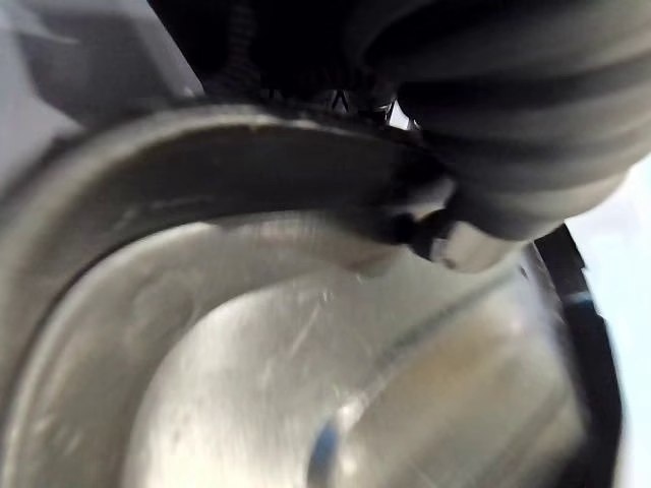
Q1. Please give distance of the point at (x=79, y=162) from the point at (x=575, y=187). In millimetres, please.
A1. About 99 millimeters, straight-line.

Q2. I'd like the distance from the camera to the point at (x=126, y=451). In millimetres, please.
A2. Maybe 85 millimeters.

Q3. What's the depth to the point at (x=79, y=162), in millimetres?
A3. Depth: 66 millimeters.

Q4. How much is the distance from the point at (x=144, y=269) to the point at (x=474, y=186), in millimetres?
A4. Looks like 84 millimeters.

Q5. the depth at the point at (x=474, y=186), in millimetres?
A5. Somewhere near 72 millimeters.

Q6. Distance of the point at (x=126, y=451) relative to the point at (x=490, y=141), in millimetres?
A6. That's roughly 114 millimeters.

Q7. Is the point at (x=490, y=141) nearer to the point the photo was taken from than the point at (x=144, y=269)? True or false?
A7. true

